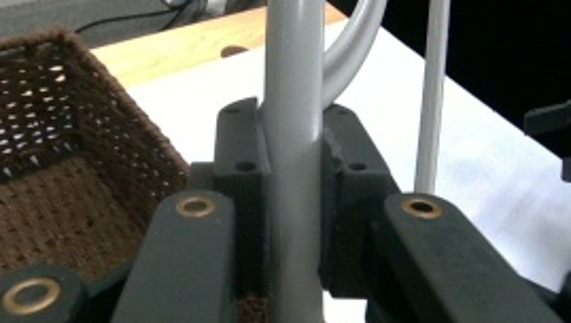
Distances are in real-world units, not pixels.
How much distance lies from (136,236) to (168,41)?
321mm

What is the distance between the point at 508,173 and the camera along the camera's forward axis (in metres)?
0.596

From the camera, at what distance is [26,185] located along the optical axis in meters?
0.366

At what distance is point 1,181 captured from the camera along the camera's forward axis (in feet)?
1.182

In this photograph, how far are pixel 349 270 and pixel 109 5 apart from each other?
1969 mm

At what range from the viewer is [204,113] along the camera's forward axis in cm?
49.7

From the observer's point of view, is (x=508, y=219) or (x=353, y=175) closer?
(x=353, y=175)

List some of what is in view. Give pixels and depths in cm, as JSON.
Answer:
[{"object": "white rod", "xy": [296, 141], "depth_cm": 10.0}]

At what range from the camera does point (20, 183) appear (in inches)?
14.36

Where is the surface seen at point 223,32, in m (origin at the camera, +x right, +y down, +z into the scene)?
(-0.088, -0.181, 0.655)

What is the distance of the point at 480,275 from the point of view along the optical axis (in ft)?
0.216

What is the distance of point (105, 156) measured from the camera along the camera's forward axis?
371 millimetres

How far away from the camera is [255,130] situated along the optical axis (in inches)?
4.19

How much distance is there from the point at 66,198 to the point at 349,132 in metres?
0.331

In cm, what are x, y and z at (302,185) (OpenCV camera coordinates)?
(0.3, 0.5, 10.0)

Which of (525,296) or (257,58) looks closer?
(525,296)
